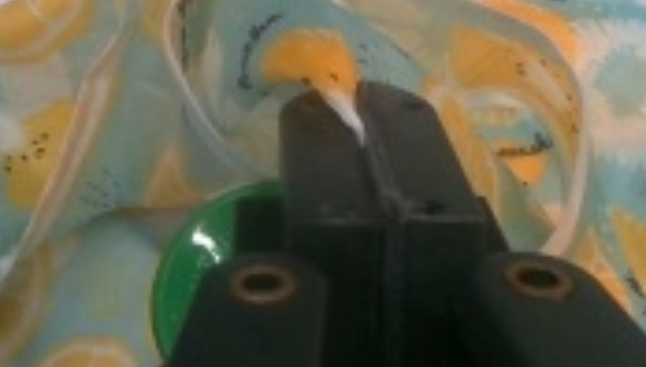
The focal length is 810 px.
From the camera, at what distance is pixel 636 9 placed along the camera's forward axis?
23.5 cm

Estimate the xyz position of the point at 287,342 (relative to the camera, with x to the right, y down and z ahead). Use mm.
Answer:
(-3, 12, 65)

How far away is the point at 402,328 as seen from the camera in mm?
81

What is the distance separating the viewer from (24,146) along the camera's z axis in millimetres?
199

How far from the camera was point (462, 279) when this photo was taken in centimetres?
7.8

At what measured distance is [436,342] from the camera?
0.266ft

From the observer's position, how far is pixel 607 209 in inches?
8.26

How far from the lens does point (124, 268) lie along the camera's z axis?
0.697 feet

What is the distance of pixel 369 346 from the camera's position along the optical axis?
0.272 feet

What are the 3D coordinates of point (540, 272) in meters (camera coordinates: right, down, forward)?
(0.020, 0.008, 0.076)
